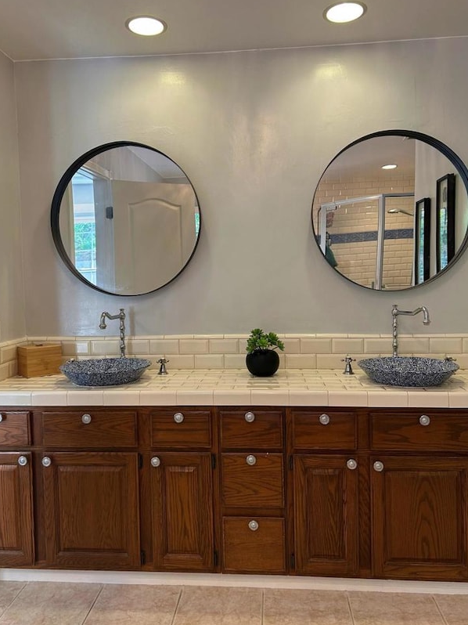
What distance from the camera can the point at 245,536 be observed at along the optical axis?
82.7 inches

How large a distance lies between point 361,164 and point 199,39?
0.99m

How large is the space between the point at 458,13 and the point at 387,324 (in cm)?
143

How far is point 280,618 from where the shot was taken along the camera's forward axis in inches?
77.0

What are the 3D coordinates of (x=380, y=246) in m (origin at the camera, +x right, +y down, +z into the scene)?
(0.73, -0.33, 2.48)

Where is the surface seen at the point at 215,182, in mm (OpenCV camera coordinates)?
(-94, -668, 2539)

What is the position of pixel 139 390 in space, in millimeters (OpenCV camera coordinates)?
(-405, 334, 2128)

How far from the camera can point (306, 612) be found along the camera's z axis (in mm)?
1983

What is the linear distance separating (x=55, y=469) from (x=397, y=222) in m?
1.98

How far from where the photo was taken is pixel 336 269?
2.50 meters

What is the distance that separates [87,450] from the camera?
2140 millimetres

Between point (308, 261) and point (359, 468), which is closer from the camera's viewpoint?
point (359, 468)

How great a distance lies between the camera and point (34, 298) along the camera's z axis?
2642 mm

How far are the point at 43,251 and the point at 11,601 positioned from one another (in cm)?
163

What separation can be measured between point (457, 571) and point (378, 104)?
2130 millimetres

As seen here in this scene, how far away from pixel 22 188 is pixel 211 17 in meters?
1.28

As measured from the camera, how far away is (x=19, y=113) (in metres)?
2.59

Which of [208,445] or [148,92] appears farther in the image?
[148,92]

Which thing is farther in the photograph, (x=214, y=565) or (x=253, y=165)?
(x=253, y=165)

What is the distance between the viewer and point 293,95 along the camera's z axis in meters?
2.48

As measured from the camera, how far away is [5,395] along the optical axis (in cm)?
214
